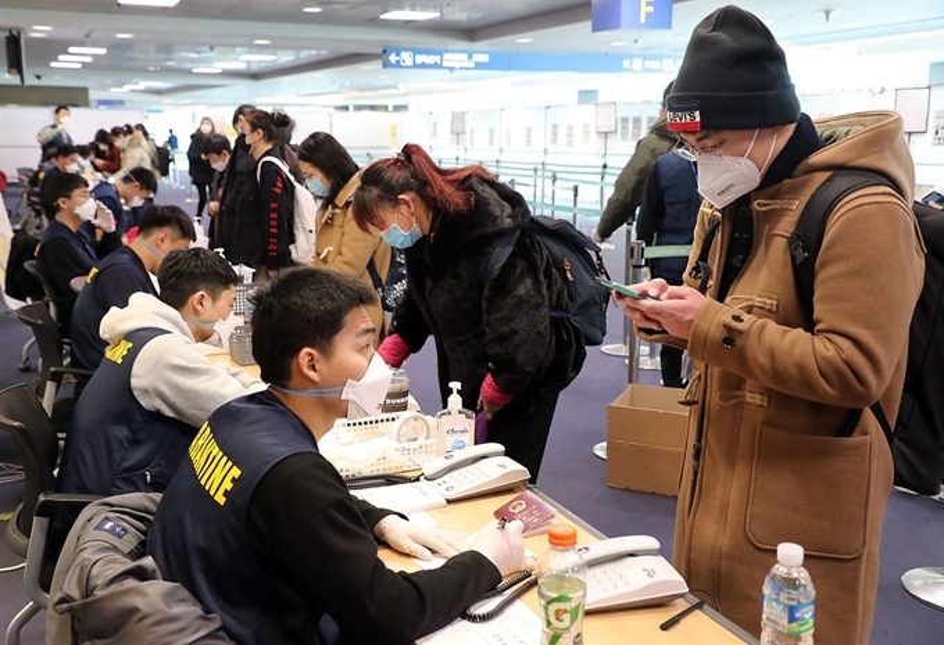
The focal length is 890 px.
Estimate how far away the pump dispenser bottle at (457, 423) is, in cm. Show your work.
Endpoints: (453, 381), (456, 450)
True size ≈ 19.1 cm
Size in pixels = √((456 − 453)² + (450 − 381)²) = 69 px
Depth = focal length × true size ÷ size in pixels = 890 × 19.1 ÷ 69 = 246.4 cm
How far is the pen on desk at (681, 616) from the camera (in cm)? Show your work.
Endpoints: (659, 629), (703, 601)
True size ≈ 9.4 cm
Size in pixels = √((703 − 659)² + (629 − 601)²) = 52 px
Depth = focal length × true size ÷ size in pixels = 890 × 9.4 ÷ 52 = 160.9 cm
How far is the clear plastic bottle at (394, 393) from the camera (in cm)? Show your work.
Endpoints: (403, 368), (391, 412)
True size ≈ 14.4 cm
Size in pixels = √((403 − 391)² + (412 − 368)²) = 46 px
Depth = focal length × true size ÷ size in pixels = 890 × 14.4 ÷ 46 = 278.6 cm
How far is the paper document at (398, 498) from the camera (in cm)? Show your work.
Endpoints: (350, 491), (446, 503)
True size ≈ 23.1 cm
Size in pixels = √((446 − 350)² + (503 − 491)²) = 97 px
Depth = focal length × true size ÷ size in pixels = 890 × 23.1 ÷ 97 = 211.9 cm
